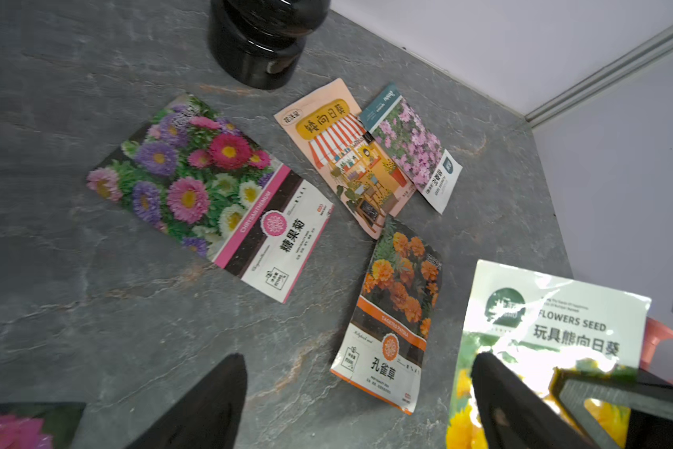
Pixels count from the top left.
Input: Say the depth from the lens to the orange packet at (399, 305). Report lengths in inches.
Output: 12 in.
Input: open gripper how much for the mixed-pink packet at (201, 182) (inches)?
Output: 4 in.
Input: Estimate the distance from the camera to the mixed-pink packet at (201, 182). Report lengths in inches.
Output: 9 in.
